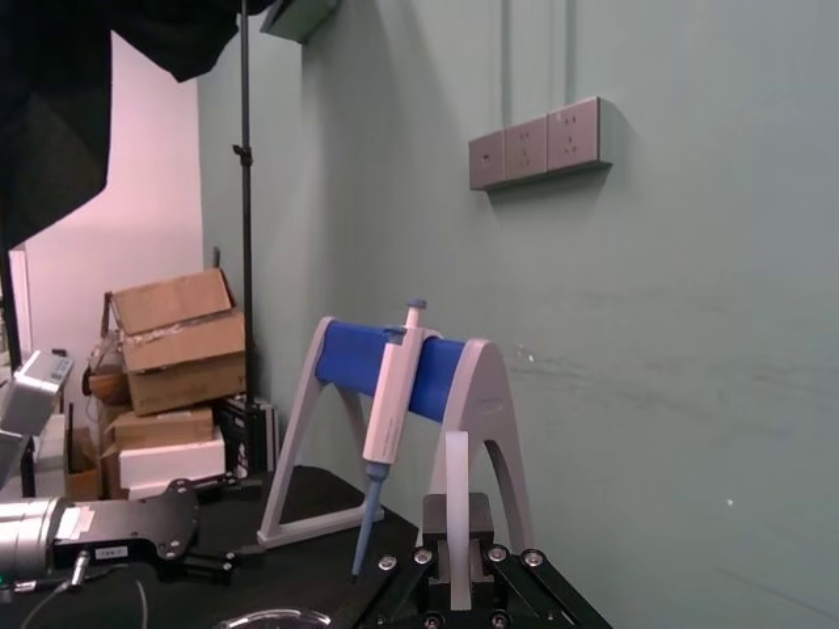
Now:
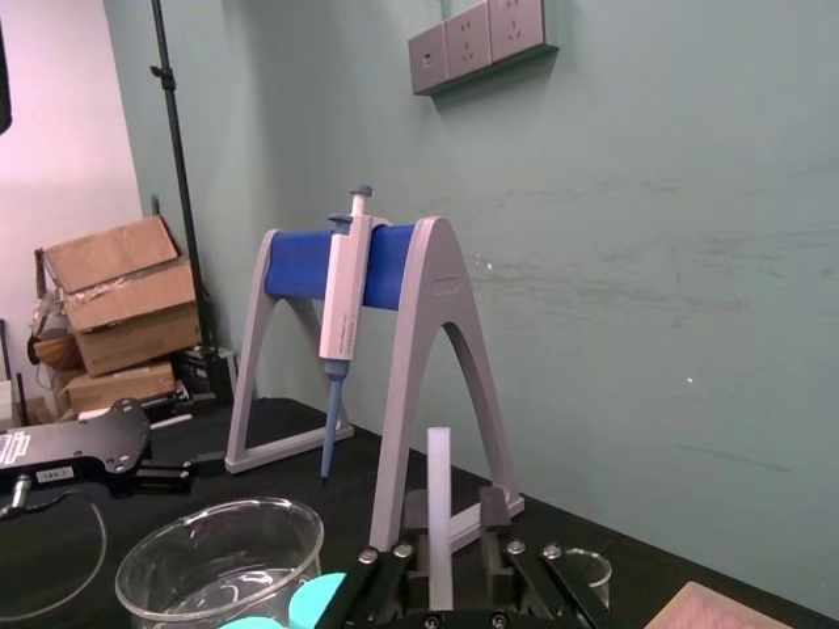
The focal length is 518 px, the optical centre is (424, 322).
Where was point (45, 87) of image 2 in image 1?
[135, 144]
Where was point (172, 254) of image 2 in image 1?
[226, 306]
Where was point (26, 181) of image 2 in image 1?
[106, 226]
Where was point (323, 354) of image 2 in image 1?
[366, 455]
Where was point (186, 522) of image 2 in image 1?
[228, 625]
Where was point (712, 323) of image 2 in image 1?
[754, 445]
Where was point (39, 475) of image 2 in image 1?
[98, 551]
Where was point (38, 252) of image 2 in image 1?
[107, 294]
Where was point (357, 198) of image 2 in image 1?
[412, 311]
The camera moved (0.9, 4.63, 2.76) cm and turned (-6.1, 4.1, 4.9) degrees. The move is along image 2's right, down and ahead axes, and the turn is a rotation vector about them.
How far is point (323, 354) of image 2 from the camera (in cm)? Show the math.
Same point in image 1: (366, 455)
Lens distortion: small
Without the rotation = (366, 455) rotated by (6.1, -4.1, -4.9) degrees = (339, 405)
Disparity in y = 405 - 354 = 51 px
Pixels from centre = 405 - 322 = 83 px
Depth = (focal length * move down - pixels from centre * move ahead) / disparity = (518 * 4.63 - 83 * 2.76) / 51 = (2398.34 - 229.08) / 51 = 2169.26 / 51 = 42.5 cm
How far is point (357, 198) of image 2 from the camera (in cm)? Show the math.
Same point in image 1: (412, 311)
Lens distortion: small
Without the rotation = (412, 311) rotated by (6.1, -4.1, -4.9) degrees = (371, 258)
Disparity in y = 258 - 198 = 60 px
Pixels from centre = 258 - 322 = -64 px
Depth = (focal length * move down - pixels from centre * move ahead) / disparity = (518 * 4.63 - (-64) * 2.76) / 60 = (2398.34 - (-176.64)) / 60 = 2574.98 / 60 = 42.9 cm
